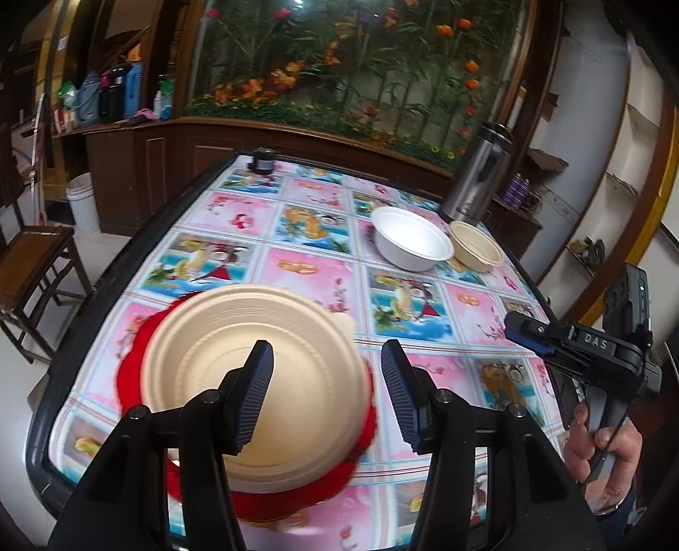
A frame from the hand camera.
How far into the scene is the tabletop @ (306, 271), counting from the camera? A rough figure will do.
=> 351 millimeters
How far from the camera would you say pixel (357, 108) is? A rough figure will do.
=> 1152 millimeters
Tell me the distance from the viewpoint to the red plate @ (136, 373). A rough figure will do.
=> 150 millimeters
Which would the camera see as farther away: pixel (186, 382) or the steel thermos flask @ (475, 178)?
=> the steel thermos flask @ (475, 178)
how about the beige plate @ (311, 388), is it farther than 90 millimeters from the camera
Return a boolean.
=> true
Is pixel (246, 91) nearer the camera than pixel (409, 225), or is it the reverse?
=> pixel (409, 225)
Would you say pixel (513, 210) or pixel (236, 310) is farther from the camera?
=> pixel (513, 210)
